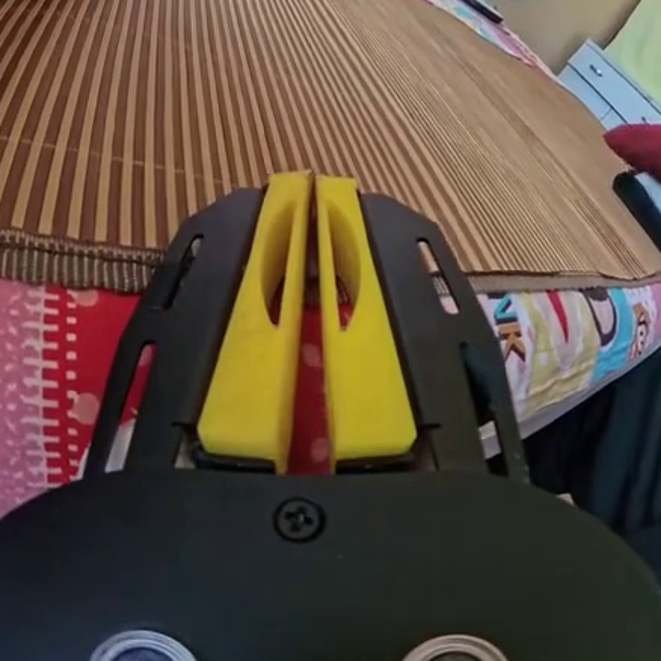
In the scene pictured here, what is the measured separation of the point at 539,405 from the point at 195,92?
31.9cm

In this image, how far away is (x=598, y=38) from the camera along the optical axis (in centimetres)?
201.4

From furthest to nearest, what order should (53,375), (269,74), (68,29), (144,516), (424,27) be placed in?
(424,27) > (269,74) > (68,29) > (53,375) > (144,516)

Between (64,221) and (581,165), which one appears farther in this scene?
(581,165)

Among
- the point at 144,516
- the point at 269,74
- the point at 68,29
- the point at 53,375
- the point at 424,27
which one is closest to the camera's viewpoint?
the point at 144,516

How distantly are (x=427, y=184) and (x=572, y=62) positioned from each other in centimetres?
279.2

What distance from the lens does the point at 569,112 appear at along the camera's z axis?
100.0 cm

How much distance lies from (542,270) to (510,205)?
0.076m

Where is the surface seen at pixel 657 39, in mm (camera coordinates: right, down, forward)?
(2098, -1573, 1743)

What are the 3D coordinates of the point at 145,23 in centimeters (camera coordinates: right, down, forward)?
(-11.7, -17.9, 19.7)

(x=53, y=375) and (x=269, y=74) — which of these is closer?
(x=53, y=375)

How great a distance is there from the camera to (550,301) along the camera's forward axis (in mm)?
308

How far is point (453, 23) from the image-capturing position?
2.760 feet

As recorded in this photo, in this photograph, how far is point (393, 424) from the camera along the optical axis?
0.073m

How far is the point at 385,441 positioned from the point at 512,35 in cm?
199.3

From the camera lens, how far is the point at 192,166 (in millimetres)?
174

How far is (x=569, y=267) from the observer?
1.141ft

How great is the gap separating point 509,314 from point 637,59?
289.7cm

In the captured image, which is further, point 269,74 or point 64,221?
point 269,74

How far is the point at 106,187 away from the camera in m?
0.146

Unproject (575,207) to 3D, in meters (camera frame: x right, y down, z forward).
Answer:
(0.311, -0.134, 0.473)

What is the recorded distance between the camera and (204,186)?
0.570 feet

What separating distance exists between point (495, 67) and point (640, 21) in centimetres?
229.8
